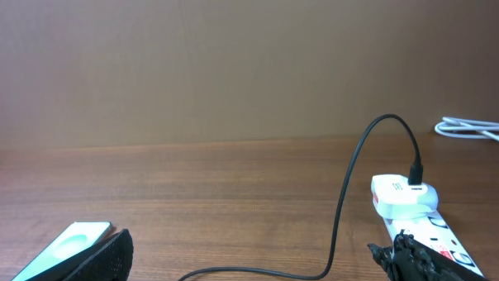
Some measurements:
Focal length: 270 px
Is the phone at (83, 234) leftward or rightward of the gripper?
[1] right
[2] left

2

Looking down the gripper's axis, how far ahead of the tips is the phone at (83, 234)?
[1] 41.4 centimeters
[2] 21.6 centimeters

2

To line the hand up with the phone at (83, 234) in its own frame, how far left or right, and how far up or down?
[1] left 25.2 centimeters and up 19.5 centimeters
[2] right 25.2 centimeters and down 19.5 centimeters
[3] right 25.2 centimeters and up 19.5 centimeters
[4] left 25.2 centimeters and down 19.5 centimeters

4

